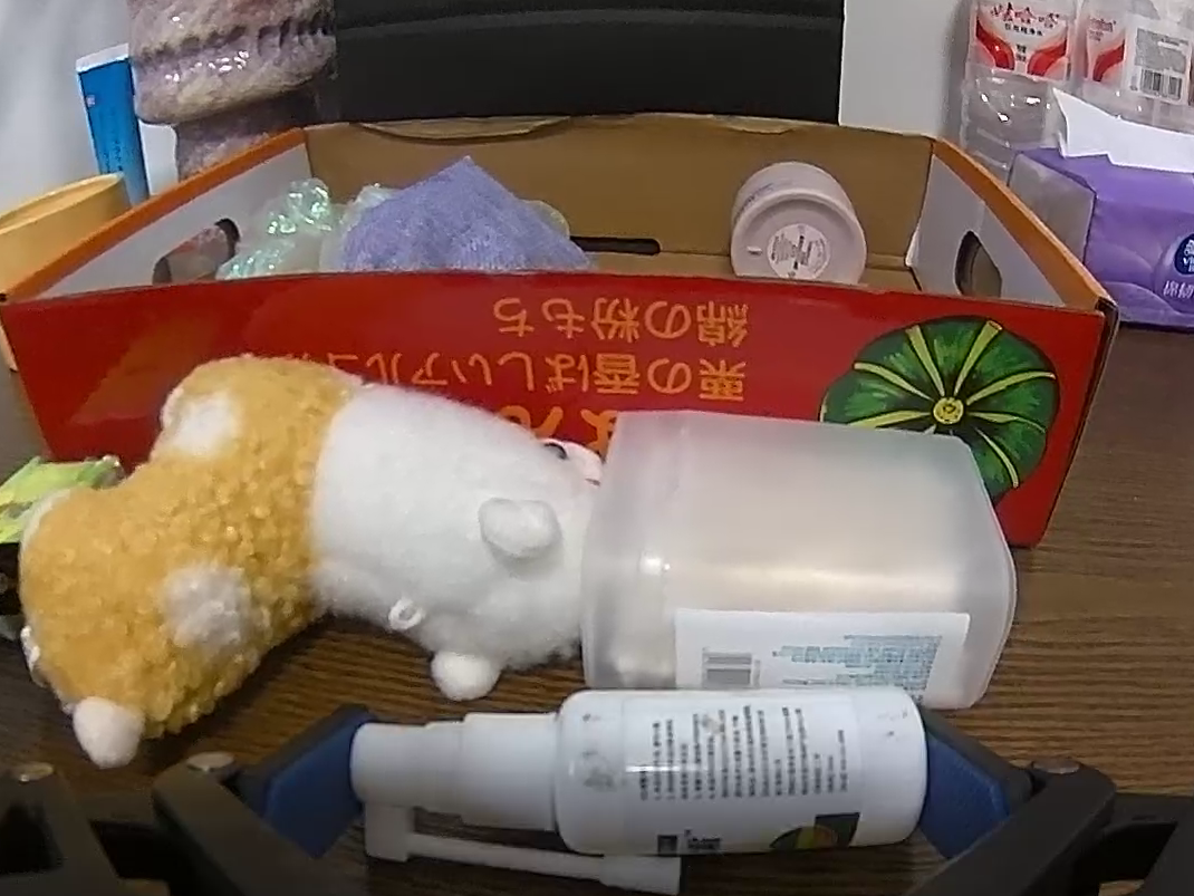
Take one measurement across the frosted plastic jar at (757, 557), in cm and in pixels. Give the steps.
Actual size ≈ 8.3 cm
Edges: (585, 547), (1015, 572)
Size in pixels = √((1015 − 585)² + (572 − 547)²) = 431 px
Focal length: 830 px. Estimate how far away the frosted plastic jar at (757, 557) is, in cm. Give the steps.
Distance from the camera = focal length × actual size / size in pixels = 830 × 8.3 / 431 = 16.0 cm
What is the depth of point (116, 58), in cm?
39.8
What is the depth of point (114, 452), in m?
0.24
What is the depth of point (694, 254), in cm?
40.1
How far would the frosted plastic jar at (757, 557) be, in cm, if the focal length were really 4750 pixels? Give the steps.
Distance from the camera = focal length × actual size / size in pixels = 4750 × 8.3 / 431 = 91.5 cm
